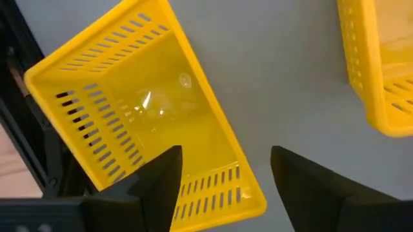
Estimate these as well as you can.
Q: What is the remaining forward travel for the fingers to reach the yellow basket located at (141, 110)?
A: 5.1 in.
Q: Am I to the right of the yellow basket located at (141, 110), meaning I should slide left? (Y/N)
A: Y.
